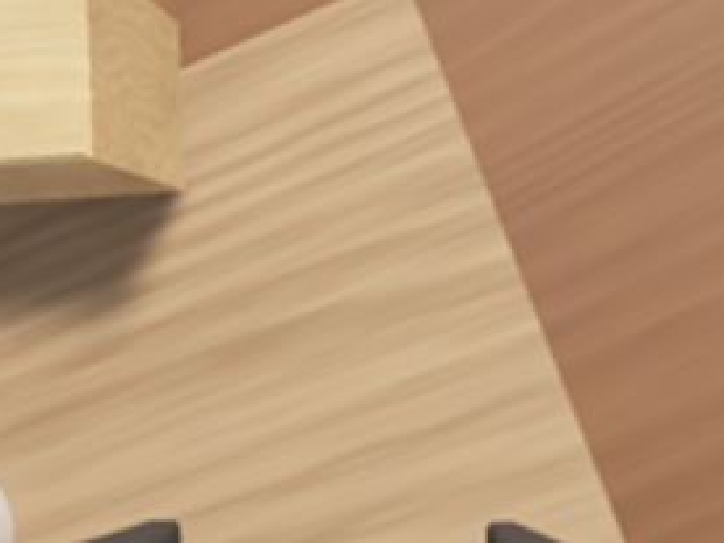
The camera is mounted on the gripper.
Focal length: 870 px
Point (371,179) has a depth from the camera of 24.9 cm.
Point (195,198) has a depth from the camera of 25.9 cm.
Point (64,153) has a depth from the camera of 20.5 cm.
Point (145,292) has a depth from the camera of 26.1 cm.
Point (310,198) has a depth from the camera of 25.2 cm.
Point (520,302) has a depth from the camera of 23.9 cm.
